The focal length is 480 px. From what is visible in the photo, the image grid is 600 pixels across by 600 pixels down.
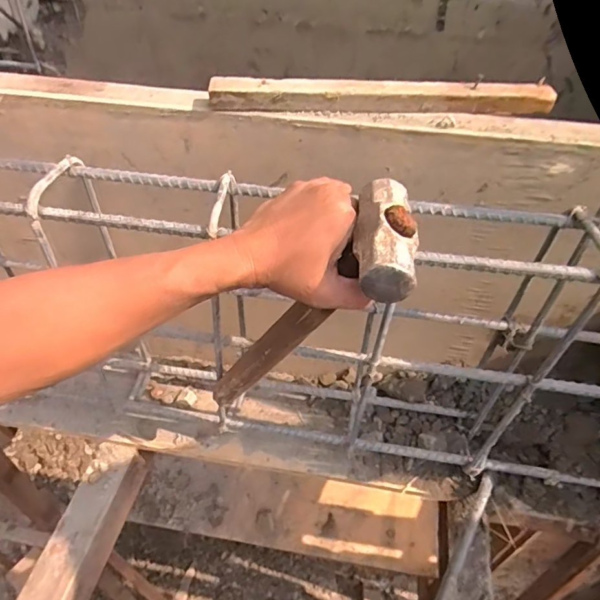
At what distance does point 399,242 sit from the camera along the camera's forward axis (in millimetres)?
322

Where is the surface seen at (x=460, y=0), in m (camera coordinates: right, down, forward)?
(0.281, -0.526, 0.838)

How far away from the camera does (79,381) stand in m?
0.734

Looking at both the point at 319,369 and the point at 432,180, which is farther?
the point at 319,369

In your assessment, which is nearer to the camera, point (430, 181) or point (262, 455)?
point (430, 181)

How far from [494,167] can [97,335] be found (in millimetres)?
395

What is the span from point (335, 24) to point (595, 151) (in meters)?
0.627

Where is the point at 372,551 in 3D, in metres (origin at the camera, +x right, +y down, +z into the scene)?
(0.235, 0.820, 1.551)

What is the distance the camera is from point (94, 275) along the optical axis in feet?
1.098

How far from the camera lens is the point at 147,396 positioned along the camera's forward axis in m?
0.706

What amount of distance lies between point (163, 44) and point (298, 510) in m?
1.448

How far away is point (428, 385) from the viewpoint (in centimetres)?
65.4

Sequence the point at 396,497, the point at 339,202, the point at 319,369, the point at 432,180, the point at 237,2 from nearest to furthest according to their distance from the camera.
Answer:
the point at 339,202, the point at 432,180, the point at 319,369, the point at 237,2, the point at 396,497

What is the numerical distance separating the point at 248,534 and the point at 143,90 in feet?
4.881

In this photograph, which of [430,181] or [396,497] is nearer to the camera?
[430,181]

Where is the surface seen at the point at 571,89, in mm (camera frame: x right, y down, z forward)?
(512, -397, 898)

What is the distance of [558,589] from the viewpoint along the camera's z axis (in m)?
2.174

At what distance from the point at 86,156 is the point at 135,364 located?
0.307m

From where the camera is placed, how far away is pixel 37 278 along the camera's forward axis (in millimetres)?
327

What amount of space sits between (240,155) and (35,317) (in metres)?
0.279

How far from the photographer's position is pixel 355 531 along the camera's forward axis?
1.589 m

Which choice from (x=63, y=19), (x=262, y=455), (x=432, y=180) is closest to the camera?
(x=432, y=180)

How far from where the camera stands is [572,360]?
1.935 ft
